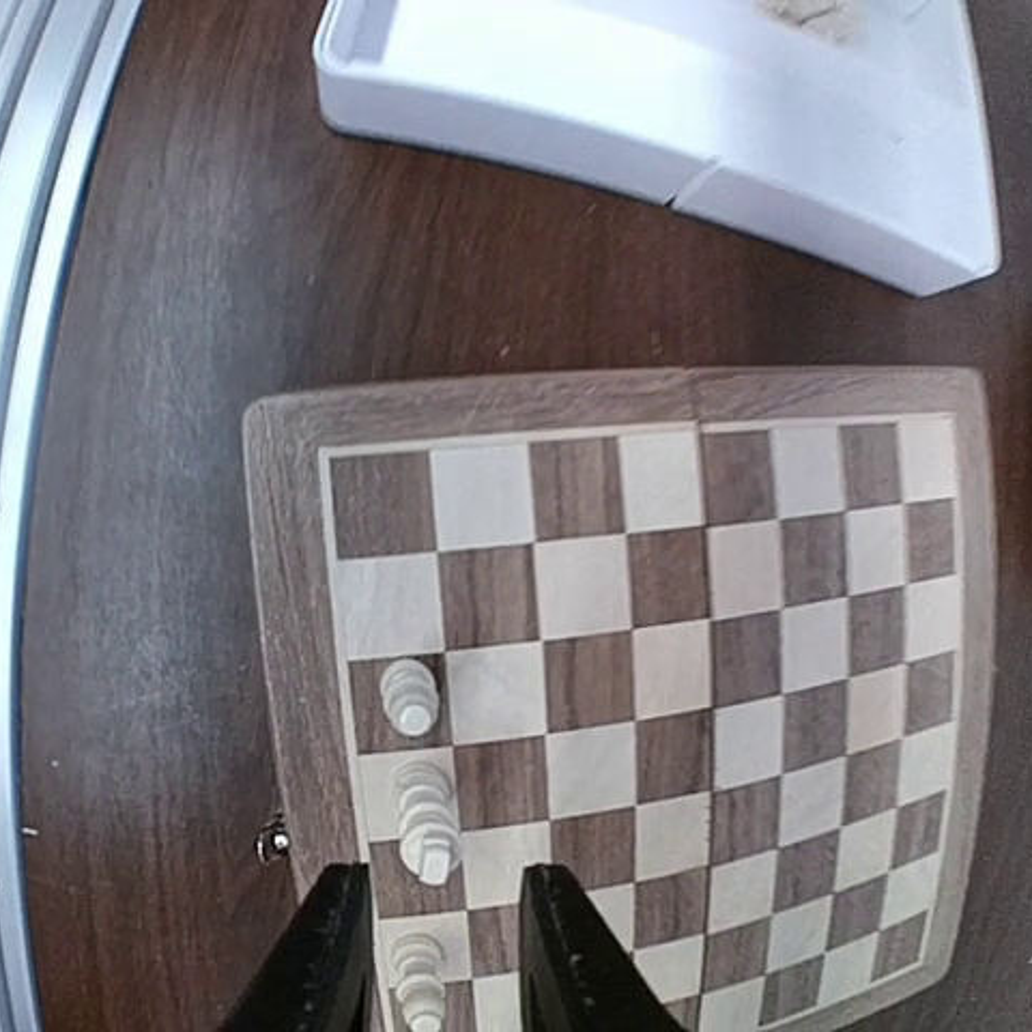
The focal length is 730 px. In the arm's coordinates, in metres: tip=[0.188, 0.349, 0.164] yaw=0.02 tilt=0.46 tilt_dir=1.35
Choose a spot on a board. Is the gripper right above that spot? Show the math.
Board: pixel (693, 596)
Going straight down, the gripper lands at: (399, 717)
Offset right in the picture ≈ 0.096 m
Offset up in the picture ≈ 0.030 m
Picture right, in the arm's axes = (cos(yaw), sin(yaw)) = (cos(0.02), sin(0.02)) = (1.000, 0.020)
Picture up, in the arm's axes = (-sin(yaw), cos(yaw)) = (-0.020, 1.000)
Move = offset right × picture right + offset up × picture up = 0.096 × (1.000, 0.020) + 0.030 × (-0.020, 1.000) = (0.095, 0.032) m
New position = tip + move = (0.188, 0.349) + (0.095, 0.032) = (0.283, 0.381) m
Length of the move = √(0.095² + 0.032²) = 0.100 m
Lined up (within 0.02 m)? 0.100 ≥ 0.02, so no
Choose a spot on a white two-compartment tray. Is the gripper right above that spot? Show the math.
White two-compartment tray: pixel (841, 151)
Going straight down, the gripper lands at: (399, 717)
Offset right in the picture ≈ 0.192 m
Offset up in the picture ≈ 0.210 m
Picture right, in the arm's axes = (cos(yaw), sin(yaw)) = (cos(0.02), sin(0.02)) = (1.000, 0.020)
Picture up, in the arm's axes = (-sin(yaw), cos(yaw)) = (-0.020, 1.000)
Move = offset right × picture right + offset up × picture up = 0.192 × (1.000, 0.020) + 0.210 × (-0.020, 1.000) = (0.188, 0.214) m
New position = tip + move = (0.188, 0.349) + (0.188, 0.214) = (0.376, 0.563) m
Length of the move = √(0.188² + 0.214²) = 0.285 m
Lined up (within 0.02 m)? 0.285 ≥ 0.02, so no
